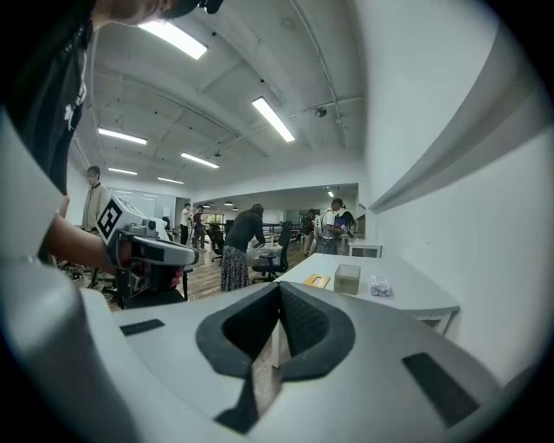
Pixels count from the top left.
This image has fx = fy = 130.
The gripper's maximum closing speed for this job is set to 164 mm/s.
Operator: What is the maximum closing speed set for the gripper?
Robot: The maximum closing speed is set to 164 mm/s.
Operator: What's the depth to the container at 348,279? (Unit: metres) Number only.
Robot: 0.59
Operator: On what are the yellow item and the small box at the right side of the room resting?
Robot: They are resting on a white table.
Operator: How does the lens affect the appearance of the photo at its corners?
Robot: The corners are dark because the wide-angle lens produces a rounded image.
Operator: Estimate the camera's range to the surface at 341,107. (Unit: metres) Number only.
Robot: 1.74
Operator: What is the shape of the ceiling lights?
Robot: Long and rectangular
